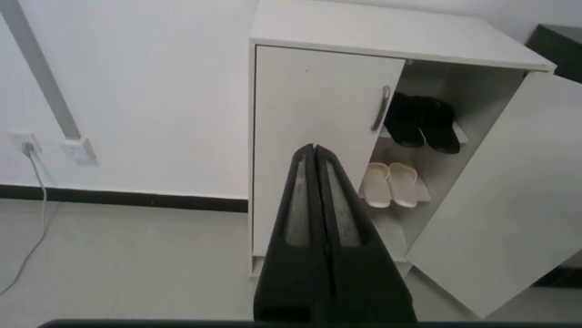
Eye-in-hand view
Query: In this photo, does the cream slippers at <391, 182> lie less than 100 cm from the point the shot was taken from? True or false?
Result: true
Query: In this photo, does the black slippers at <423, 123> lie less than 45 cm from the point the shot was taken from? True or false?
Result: false
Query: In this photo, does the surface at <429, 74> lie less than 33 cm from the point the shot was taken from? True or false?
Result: false
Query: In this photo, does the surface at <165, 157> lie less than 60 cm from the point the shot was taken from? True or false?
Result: false
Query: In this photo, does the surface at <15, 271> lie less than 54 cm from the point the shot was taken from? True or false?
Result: false
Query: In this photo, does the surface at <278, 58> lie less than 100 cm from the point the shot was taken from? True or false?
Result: true
